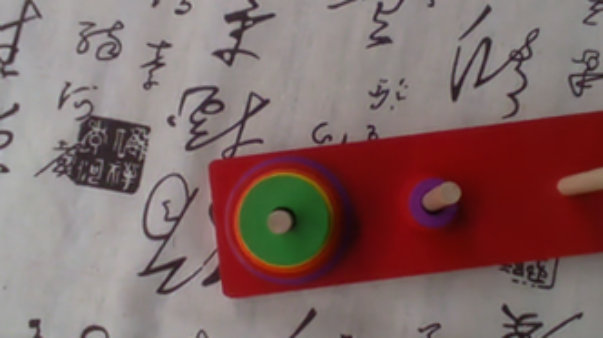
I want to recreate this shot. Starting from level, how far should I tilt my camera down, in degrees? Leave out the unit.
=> 84
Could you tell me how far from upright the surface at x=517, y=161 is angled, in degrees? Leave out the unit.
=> 89
